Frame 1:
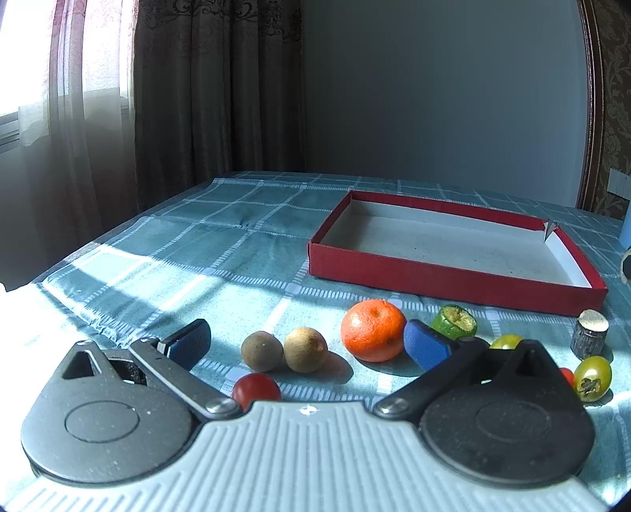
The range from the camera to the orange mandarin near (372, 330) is 170 mm.
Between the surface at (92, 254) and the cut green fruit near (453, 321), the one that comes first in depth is the cut green fruit near (453, 321).
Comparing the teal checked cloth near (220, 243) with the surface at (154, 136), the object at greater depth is the surface at (154, 136).
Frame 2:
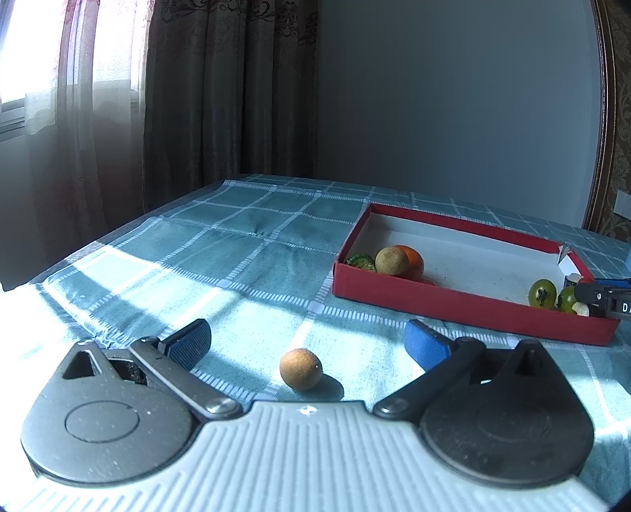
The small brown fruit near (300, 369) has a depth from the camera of 156 mm.
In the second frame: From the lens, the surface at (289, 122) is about 1138 mm away.
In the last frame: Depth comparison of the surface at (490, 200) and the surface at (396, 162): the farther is the surface at (396, 162).
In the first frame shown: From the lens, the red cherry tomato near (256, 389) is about 134 mm away.
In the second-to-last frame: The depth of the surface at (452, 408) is 54 mm.
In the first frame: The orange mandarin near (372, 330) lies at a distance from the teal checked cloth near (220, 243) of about 227 mm.
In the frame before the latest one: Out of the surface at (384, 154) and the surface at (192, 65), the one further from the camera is the surface at (384, 154).
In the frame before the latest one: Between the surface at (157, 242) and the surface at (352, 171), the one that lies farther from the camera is the surface at (352, 171).
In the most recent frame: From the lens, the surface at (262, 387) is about 166 mm away.
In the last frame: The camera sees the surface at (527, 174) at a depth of 880 mm.
